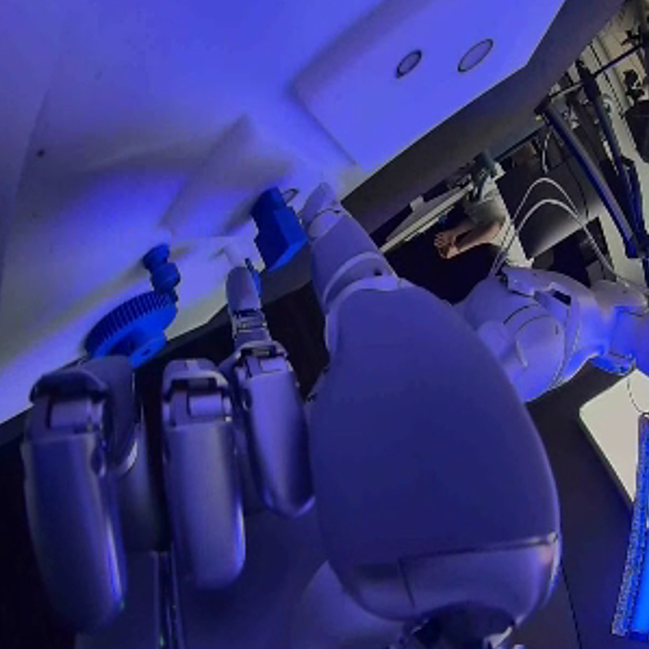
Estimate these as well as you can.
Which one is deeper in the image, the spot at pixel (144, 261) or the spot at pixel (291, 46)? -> The spot at pixel (144, 261) is more distant.
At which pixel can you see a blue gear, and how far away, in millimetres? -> (135, 326), 142 mm
